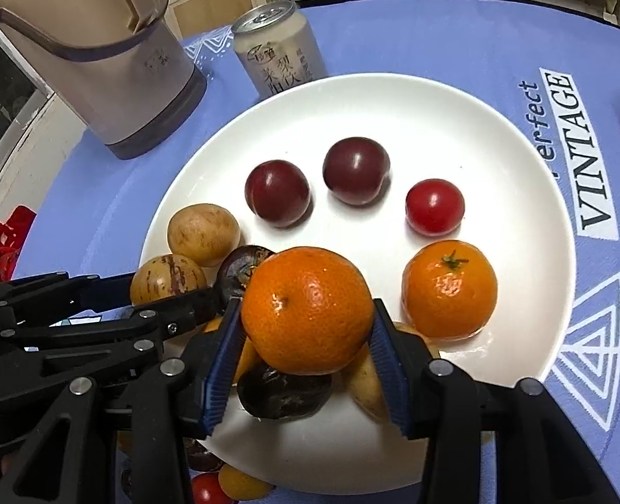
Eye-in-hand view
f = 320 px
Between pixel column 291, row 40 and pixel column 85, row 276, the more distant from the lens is pixel column 291, row 40.
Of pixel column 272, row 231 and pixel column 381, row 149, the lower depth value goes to pixel column 381, row 149.
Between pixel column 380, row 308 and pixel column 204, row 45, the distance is 0.458 metres.
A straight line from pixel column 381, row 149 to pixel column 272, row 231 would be 0.086 metres long.
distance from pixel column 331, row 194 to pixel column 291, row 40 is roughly 0.119 metres
